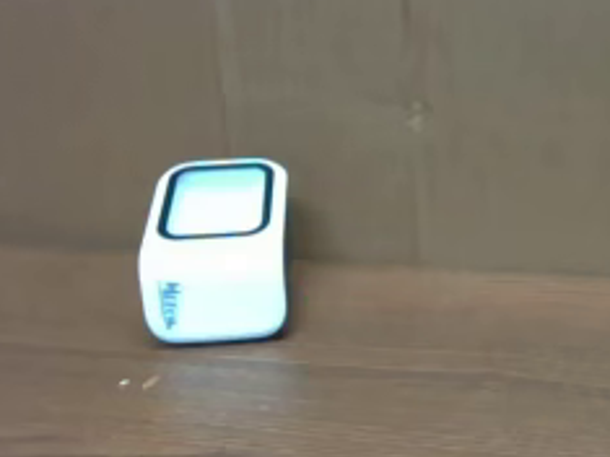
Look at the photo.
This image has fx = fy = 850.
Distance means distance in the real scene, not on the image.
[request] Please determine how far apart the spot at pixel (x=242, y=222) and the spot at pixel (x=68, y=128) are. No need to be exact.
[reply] 9 inches
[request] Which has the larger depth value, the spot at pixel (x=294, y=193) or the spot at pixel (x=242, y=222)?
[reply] the spot at pixel (x=294, y=193)
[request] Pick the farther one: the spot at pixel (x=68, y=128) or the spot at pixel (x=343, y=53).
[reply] the spot at pixel (x=68, y=128)
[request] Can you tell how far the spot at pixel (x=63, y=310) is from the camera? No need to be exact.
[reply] 25 inches
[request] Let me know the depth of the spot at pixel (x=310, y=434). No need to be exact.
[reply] 18 inches
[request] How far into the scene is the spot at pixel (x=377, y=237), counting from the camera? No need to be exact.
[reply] 26 inches
